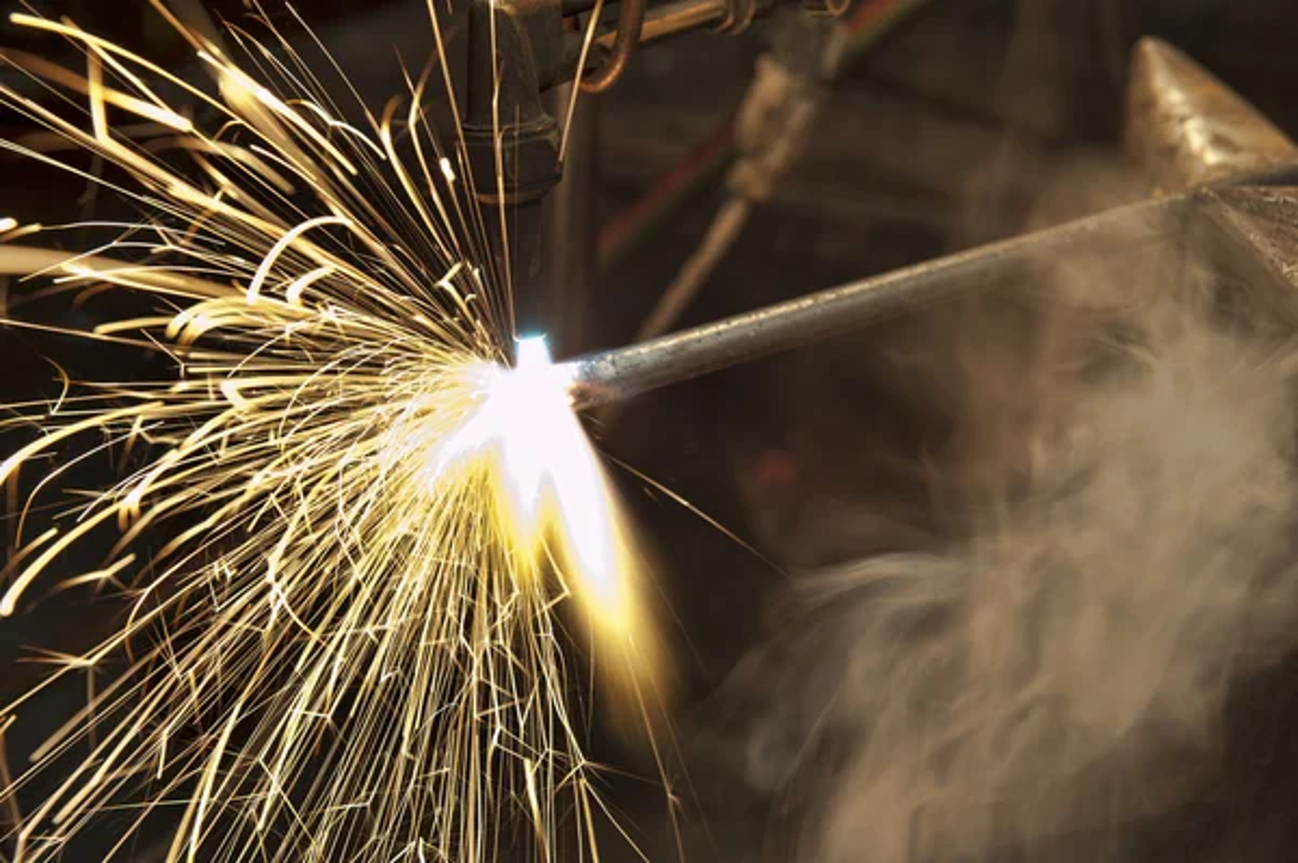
distance from the metal rod at column 857, row 306 to the welding flame at column 550, row 487 is roughly 12.5 cm
The camera sees the metal rod at column 857, row 306 at a depth of 74.5 cm.
The camera sees the welding flame at column 550, row 487 at a depth of 70.6 cm.
The Euclidean distance from point column 1296, row 349 to point column 1030, row 658 measures 14.1 cm.
The distance of point column 1041, row 710 from point column 1015, row 552 is about 7.0 cm.
In this image, the depth of point column 1041, row 710 is roughly 72.2 cm.
In this image, the depth of point column 1030, row 658 is roughly 73.4 cm.
The camera sees point column 1296, row 349 at a depth of 75.1 cm.
